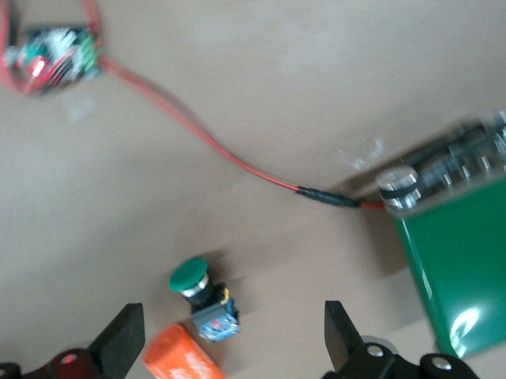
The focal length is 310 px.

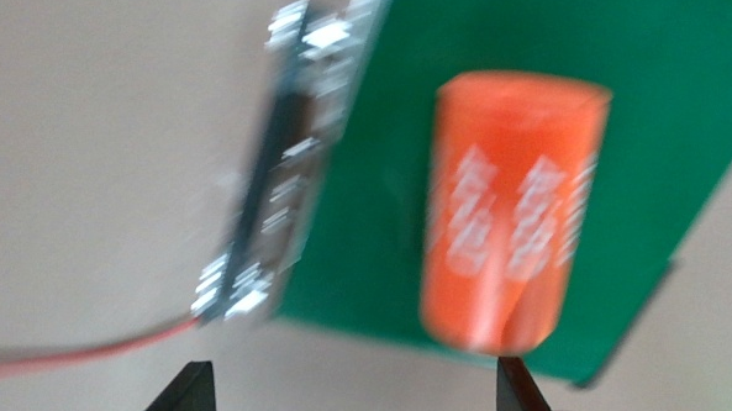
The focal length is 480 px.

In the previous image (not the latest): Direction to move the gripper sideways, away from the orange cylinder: right.
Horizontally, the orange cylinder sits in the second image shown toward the right.
